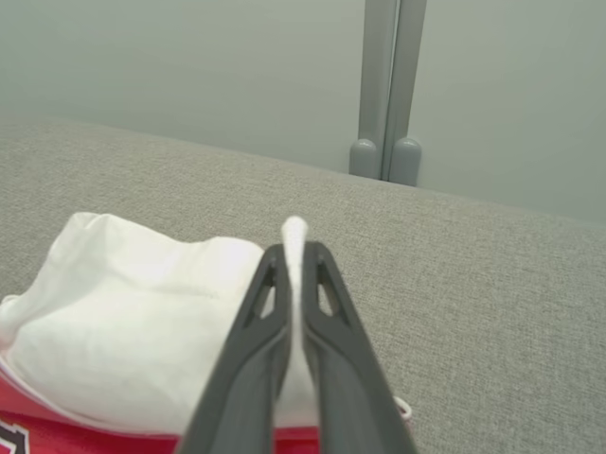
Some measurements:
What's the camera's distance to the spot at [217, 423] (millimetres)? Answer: 63
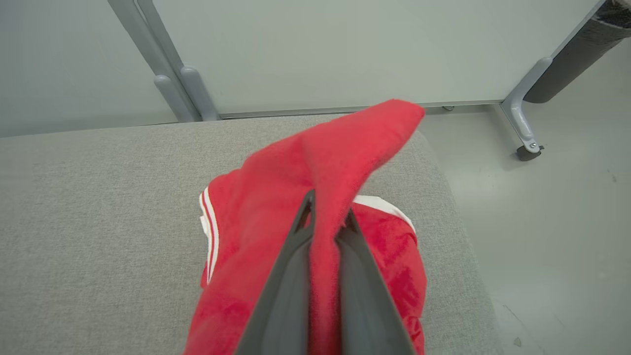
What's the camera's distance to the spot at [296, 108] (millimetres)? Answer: 703
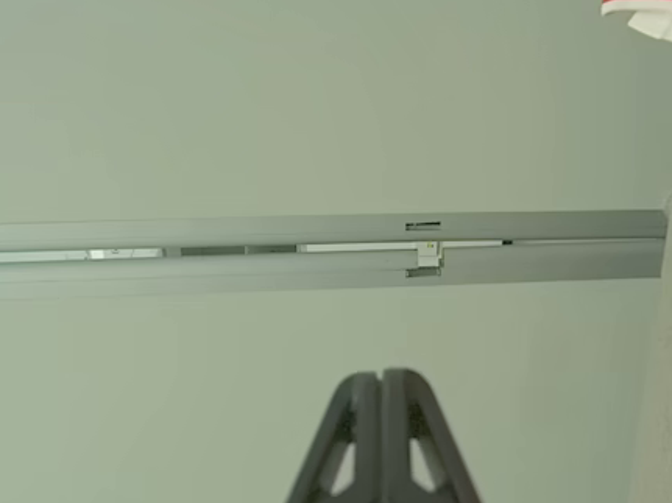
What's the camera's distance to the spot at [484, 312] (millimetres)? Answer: 585
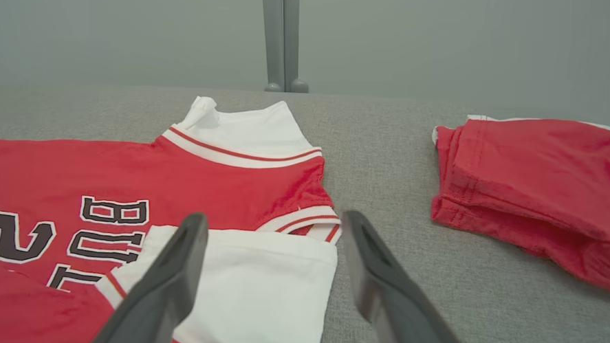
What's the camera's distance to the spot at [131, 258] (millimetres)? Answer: 222
